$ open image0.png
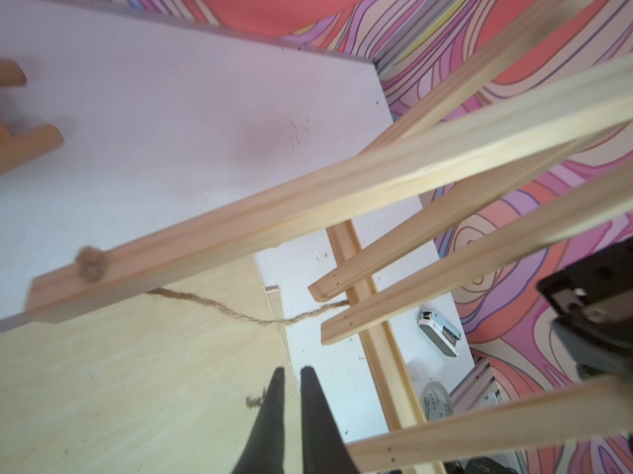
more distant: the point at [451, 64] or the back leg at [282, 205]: point at [451, 64]
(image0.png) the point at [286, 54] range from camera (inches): 19.9
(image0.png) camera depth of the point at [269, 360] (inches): 13.6
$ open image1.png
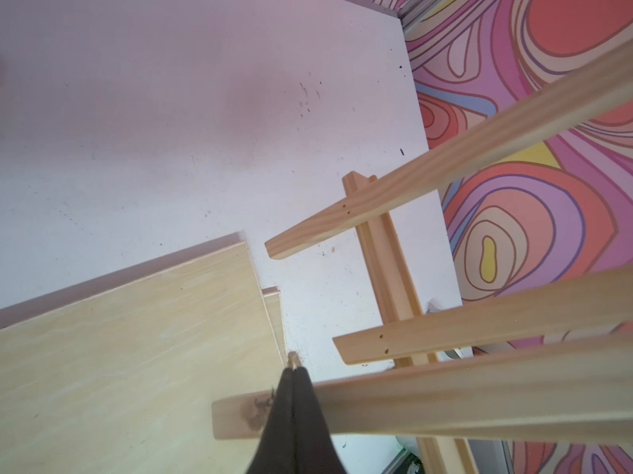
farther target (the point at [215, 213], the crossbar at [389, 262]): point at [215, 213]
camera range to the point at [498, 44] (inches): 20.0
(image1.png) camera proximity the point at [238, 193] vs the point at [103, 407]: point at [103, 407]
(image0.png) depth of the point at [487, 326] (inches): 25.4
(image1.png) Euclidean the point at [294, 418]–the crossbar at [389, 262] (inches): 4.2
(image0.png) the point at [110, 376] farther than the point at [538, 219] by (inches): 4.6
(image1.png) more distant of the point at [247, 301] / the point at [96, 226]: point at [247, 301]
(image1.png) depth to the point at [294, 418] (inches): 2.8
